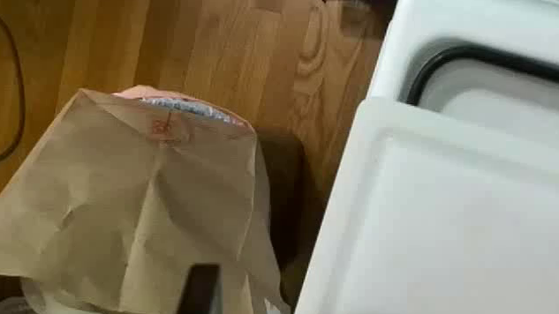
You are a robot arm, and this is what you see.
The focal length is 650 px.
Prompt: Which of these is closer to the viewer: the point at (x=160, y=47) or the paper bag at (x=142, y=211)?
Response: The paper bag at (x=142, y=211), I think.

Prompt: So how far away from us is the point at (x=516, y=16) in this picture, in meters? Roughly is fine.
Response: Looks like 0.32 meters.

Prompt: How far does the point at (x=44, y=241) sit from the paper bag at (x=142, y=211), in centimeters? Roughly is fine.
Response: Approximately 10 centimeters.

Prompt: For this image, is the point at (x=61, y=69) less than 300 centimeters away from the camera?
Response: yes

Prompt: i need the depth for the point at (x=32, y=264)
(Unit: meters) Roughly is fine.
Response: The point at (x=32, y=264) sits about 0.47 meters away.

